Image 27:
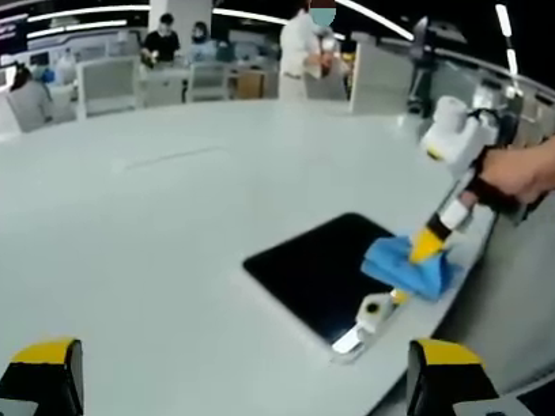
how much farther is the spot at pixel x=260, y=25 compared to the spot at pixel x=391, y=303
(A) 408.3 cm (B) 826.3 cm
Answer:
(A)
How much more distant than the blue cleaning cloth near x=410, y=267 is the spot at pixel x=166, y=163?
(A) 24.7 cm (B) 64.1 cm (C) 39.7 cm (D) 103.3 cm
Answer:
(A)
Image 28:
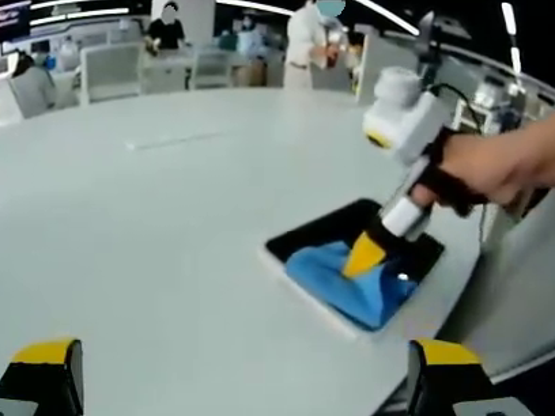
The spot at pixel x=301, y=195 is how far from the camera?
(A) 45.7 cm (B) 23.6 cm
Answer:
(A)
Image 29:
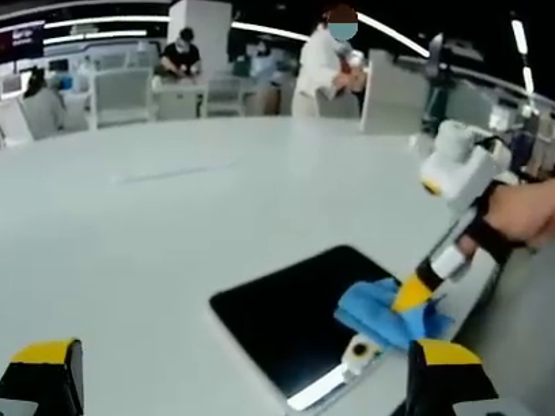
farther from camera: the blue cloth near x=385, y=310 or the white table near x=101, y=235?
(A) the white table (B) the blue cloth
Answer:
(A)
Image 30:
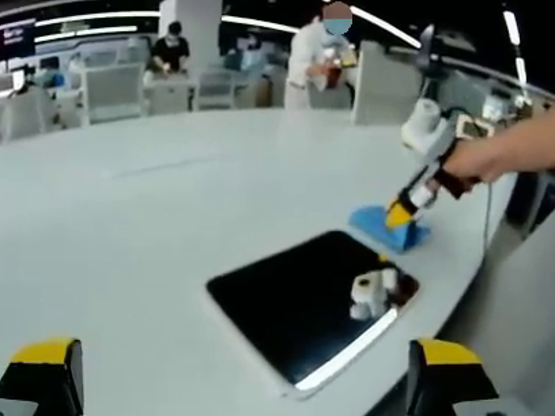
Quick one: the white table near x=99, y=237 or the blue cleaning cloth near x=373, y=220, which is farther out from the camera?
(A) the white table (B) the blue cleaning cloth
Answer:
(B)
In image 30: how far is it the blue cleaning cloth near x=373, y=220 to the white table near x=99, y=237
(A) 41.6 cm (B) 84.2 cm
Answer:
(A)
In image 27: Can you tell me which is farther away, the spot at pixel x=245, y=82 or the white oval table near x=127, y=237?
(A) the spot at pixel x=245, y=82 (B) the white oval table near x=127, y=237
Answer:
(A)
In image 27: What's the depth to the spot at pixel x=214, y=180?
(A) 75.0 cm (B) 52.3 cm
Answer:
(B)
